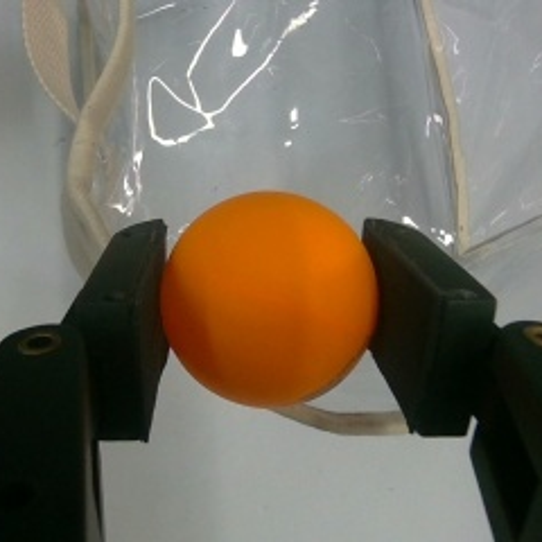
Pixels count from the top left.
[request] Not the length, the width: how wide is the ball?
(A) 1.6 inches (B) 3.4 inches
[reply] A
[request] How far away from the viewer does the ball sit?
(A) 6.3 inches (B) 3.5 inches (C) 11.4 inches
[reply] B
